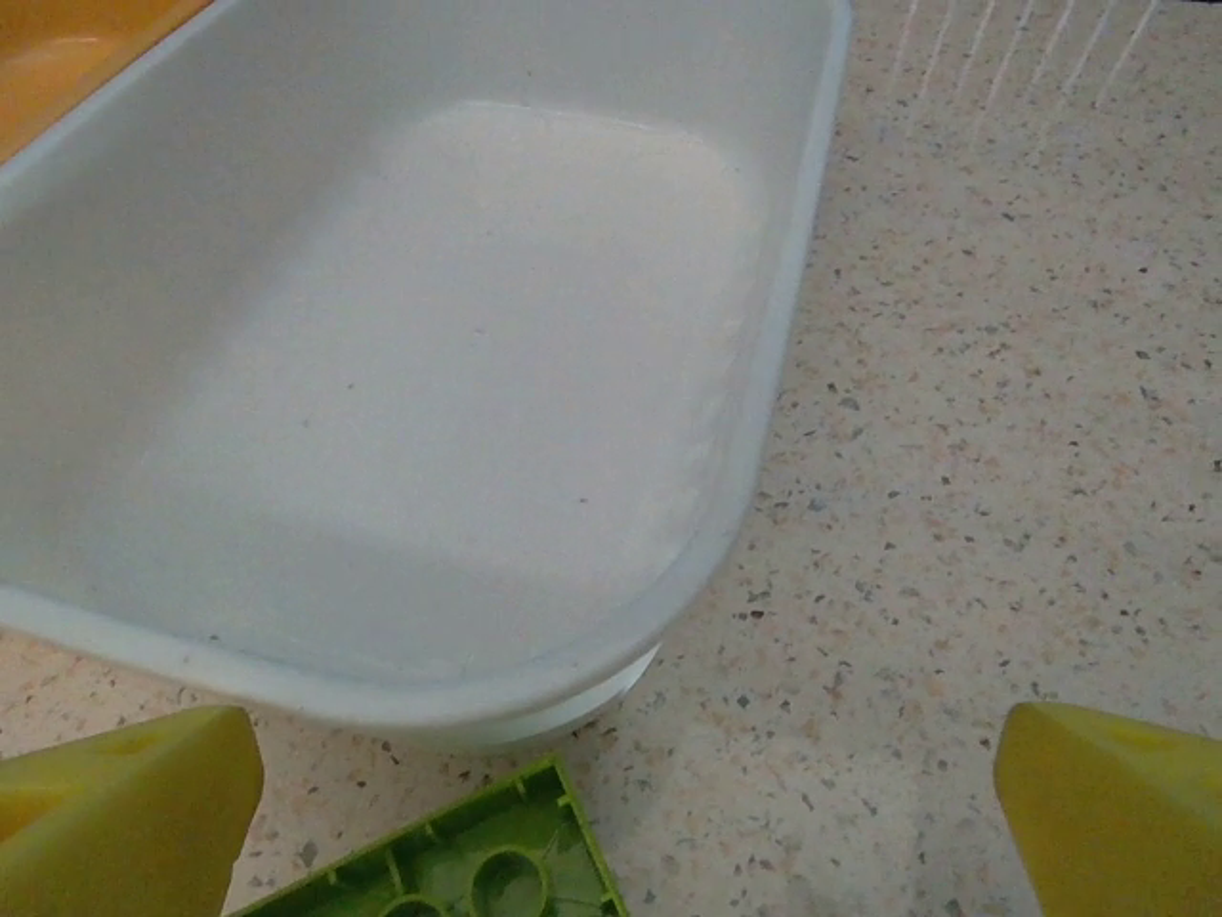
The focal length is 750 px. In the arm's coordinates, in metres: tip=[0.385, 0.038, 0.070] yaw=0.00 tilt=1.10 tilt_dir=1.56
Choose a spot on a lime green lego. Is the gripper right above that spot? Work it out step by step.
Lime green lego: pixel (468, 862)
Spot straight below the gripper: (617, 838)
Error right in the picture ≈ -0.026 m
Error up in the picture ≈ -0.006 m
Picture right, in the arm's axes = (cos(yaw), sin(yaw)) = (cos(0.00), sin(0.00)) = (1.000, 0.000)
Picture up, in the arm's axes = (-sin(yaw), cos(yaw)) = (0.000, 1.000)
Move = error right * picture right + error up * picture up = -0.026 * (1.000, 0.000) + (-0.006) * (0.000, 1.000) = (-0.026, -0.006) m
Goal = tip + move = (0.385, 0.038) + (-0.026, -0.006) = (0.359, 0.032) m
Length of the move = sqrt((-0.026)^2 + (-0.006)^2) = 0.027 m
Lined up (within 0.02 m)? 0.027 >= 0.02, so no
